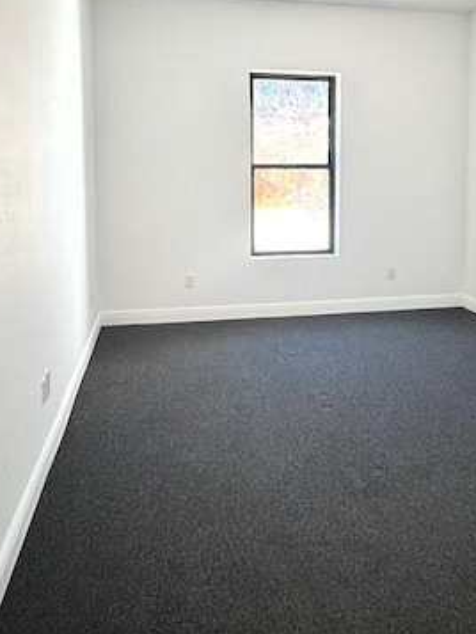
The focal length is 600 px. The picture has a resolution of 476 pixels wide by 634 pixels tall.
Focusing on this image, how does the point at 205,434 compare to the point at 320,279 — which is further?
the point at 320,279

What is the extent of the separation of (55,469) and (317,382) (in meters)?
1.60

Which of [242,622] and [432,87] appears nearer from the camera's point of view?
[242,622]

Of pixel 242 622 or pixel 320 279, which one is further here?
pixel 320 279

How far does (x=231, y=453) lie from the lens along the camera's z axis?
2.94m

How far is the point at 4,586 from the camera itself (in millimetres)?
2105

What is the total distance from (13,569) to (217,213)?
3.43m

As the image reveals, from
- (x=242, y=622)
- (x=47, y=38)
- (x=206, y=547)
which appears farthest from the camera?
(x=47, y=38)

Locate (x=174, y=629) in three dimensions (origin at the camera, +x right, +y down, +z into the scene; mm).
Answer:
(-159, 868, 1904)

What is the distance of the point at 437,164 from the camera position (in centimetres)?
523

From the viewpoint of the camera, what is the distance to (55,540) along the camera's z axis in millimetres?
2361

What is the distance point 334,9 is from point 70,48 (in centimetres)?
247

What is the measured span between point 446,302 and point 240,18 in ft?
10.5

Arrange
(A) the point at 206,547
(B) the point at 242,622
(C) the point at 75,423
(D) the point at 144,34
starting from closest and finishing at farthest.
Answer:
(B) the point at 242,622
(A) the point at 206,547
(C) the point at 75,423
(D) the point at 144,34

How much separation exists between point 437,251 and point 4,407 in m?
4.34

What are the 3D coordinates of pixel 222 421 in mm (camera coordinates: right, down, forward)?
(-53, 516, 3293)

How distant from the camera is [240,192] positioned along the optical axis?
511cm

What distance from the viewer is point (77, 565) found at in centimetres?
222

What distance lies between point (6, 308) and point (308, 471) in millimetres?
1441

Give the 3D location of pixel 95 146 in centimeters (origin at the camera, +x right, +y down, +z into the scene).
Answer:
(-112, -140, 479)

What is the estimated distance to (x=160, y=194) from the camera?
5.02m

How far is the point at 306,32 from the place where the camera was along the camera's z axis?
4807 mm

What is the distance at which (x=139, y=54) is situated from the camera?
471 cm
